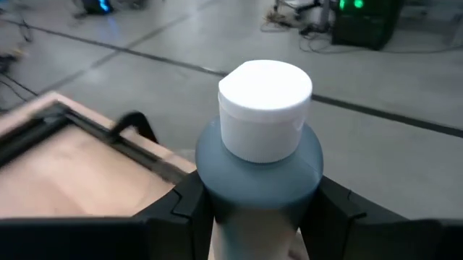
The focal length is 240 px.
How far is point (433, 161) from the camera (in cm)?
128.9
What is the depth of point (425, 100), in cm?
164.7
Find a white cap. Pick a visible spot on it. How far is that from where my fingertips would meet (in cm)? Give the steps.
Where the fingertips would meet: pixel (254, 171), depth: about 10.9 cm
White cap: pixel (265, 89), depth: about 6.7 cm
Ahead = object depth - fingertip depth = 6.7 - 10.9 = -4.2 cm
Right of the fingertips: about -0.1 cm
Down from the fingertips: about -3.0 cm
Total distance = sqrt(ahead^2 + right^2 + down^2) = sqrt((-4.2)^2 + (-0.1)^2 + (-3.0)^2) = 5.2 cm
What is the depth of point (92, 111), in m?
0.481
